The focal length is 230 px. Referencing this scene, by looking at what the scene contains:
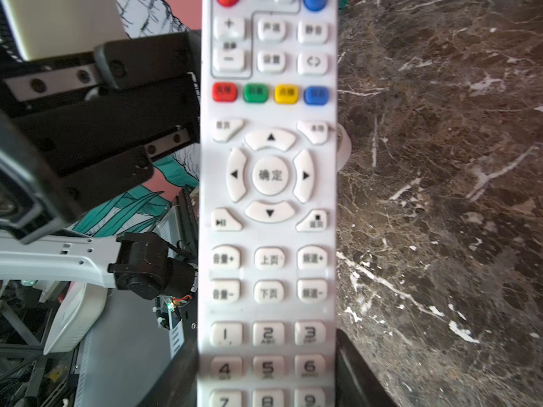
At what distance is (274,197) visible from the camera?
78 millimetres

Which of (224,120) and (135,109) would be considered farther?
(135,109)

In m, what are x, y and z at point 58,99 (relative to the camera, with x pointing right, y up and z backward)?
(-0.108, 0.050, -0.114)

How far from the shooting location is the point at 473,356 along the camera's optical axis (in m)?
0.189

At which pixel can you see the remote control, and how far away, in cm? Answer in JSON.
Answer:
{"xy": [268, 175], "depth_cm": 7.8}

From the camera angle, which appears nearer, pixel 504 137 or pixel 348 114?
pixel 504 137

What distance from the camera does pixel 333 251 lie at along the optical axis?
78 mm

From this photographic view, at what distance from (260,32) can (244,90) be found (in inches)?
0.77

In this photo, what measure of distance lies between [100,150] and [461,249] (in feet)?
0.997

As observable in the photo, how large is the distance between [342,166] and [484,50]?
0.210m

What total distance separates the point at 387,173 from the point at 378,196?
0.033 metres

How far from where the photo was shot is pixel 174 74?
144mm

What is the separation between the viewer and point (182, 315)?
42.0 centimetres

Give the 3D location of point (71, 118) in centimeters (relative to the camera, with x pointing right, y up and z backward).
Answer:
(-10.0, 4.0, -11.2)

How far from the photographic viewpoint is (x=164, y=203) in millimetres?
687

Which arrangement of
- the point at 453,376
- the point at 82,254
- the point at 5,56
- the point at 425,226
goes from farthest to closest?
the point at 82,254
the point at 425,226
the point at 453,376
the point at 5,56

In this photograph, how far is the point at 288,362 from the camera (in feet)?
0.244

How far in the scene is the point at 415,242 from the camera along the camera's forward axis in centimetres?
25.2
